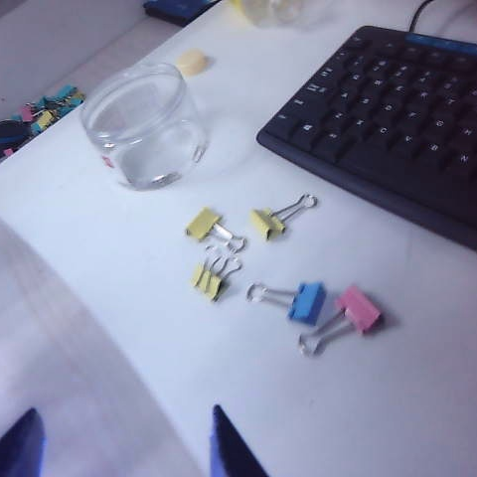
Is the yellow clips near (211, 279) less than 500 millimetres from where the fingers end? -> yes
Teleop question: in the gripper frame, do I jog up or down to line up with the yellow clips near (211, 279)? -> down
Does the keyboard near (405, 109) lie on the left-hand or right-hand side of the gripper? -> right
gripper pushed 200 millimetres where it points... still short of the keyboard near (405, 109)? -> yes
